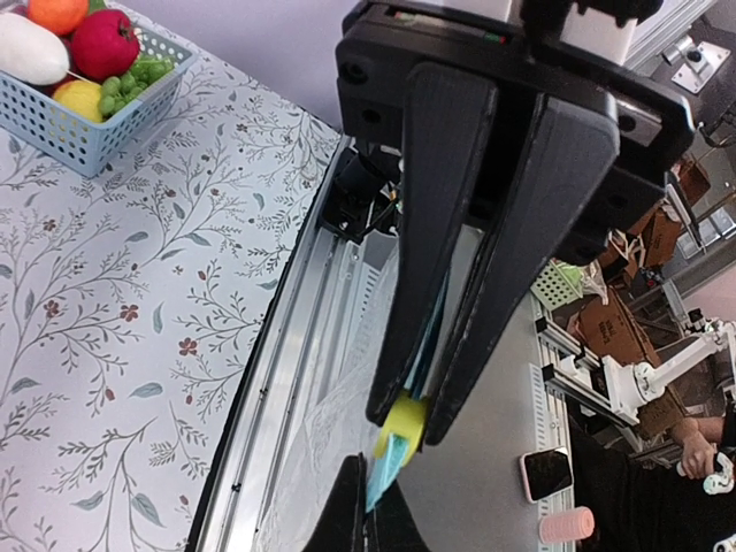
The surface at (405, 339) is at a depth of 3.1 in.
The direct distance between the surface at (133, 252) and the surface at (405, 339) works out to 13.8 in.
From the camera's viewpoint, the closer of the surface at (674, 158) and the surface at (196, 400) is the surface at (674, 158).
